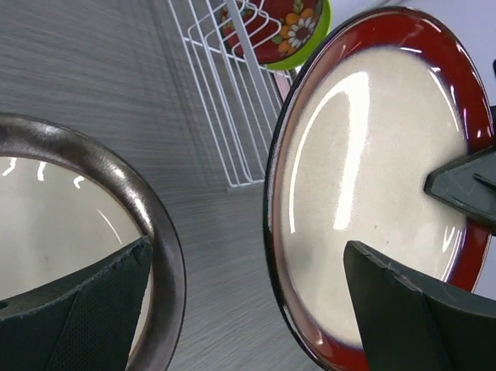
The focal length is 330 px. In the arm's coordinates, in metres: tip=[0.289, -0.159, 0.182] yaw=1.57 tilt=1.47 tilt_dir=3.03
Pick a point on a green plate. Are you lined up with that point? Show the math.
Green plate: at (282, 67)
Where the gripper would land if lowered vertically: (250, 245)
Error right in the picture ≈ 0.181 m
Error up in the picture ≈ 0.395 m
Picture right, in the arm's axes = (cos(yaw), sin(yaw)) = (cos(1.57), sin(1.57)) = (0.001, 1.000)
Picture up, in the arm's axes = (-sin(yaw), cos(yaw)) = (-1.000, 0.001)
Move = error right * picture right + error up * picture up = 0.181 * (0.001, 1.000) + 0.395 * (-1.000, 0.001) = (-0.395, 0.181) m
New position = tip + move = (0.289, -0.159) + (-0.395, 0.181) = (-0.106, 0.022) m
Length of the move = sqrt((-0.395)^2 + 0.181^2) = 0.434 m
Lined up (within 0.02 m)? 0.434 >= 0.02, so no
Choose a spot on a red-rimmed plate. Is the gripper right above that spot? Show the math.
Red-rimmed plate: at (389, 96)
Where the gripper would land if lowered vertically: (250, 245)
Error right in the picture ≈ 0.042 m
Error up in the picture ≈ 0.083 m
Picture right, in the arm's axes = (cos(yaw), sin(yaw)) = (cos(1.57), sin(1.57)) = (0.001, 1.000)
Picture up, in the arm's axes = (-sin(yaw), cos(yaw)) = (-1.000, 0.001)
Move = error right * picture right + error up * picture up = 0.042 * (0.001, 1.000) + 0.083 * (-1.000, 0.001) = (-0.083, 0.042) m
New position = tip + move = (0.289, -0.159) + (-0.083, 0.042) = (0.206, -0.117) m
Length of the move = sqrt((-0.083)^2 + 0.042^2) = 0.093 m
Lined up (within 0.02 m)? 0.093 >= 0.02, so no
